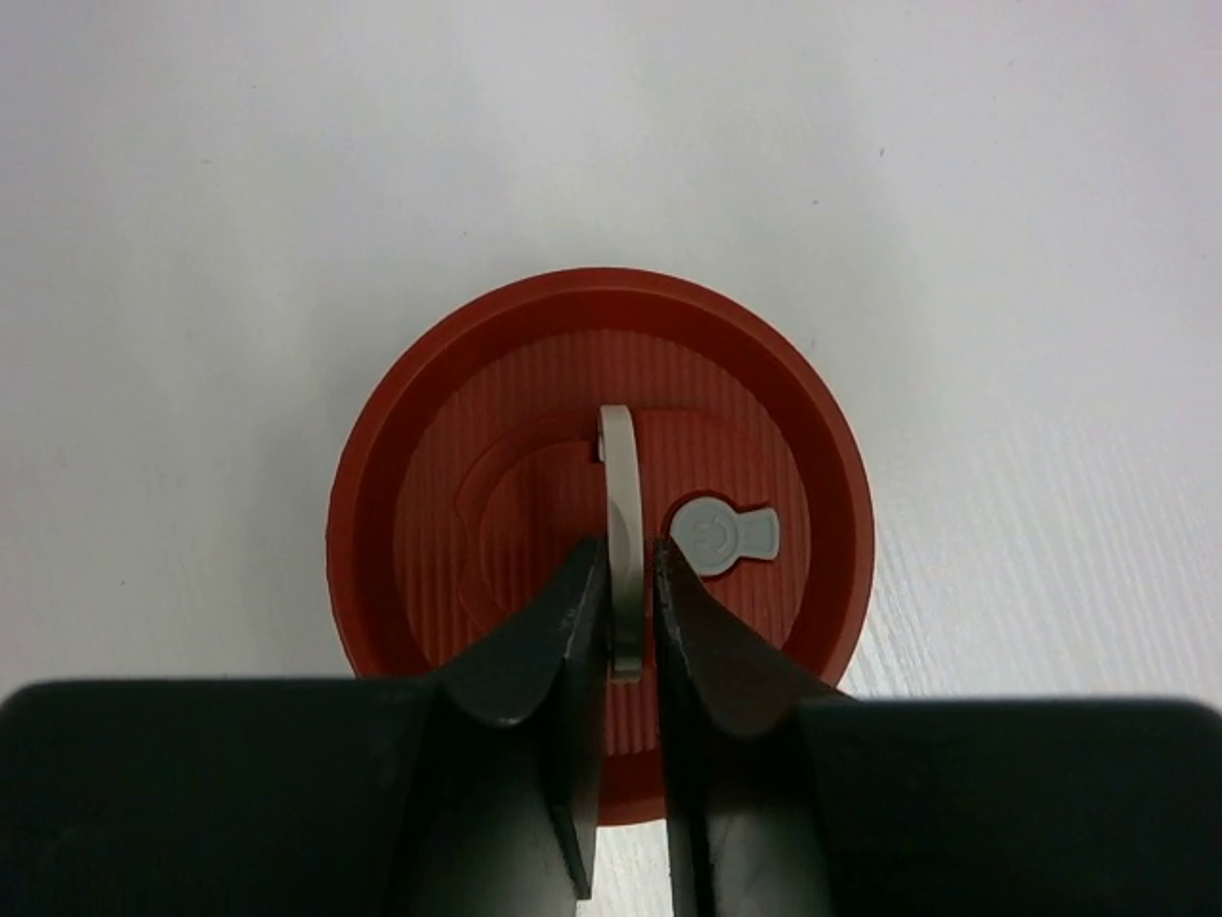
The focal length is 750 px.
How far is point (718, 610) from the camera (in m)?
0.102
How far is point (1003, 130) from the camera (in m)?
0.249
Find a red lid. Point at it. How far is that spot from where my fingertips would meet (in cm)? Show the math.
Where the fingertips would meet: at (625, 556), depth ≈ 14.9 cm
Red lid: at (468, 478), depth ≈ 15.4 cm
Ahead = object depth − fingertip depth = 15.4 − 14.9 = 0.5 cm
Right of the fingertips ≈ -3.2 cm
Down from the fingertips ≈ -1.5 cm
Total distance = √(ahead² + right² + down²) = √(0.5² + (-3.2)² + (-1.5)²) = 3.6 cm
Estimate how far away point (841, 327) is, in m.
0.233
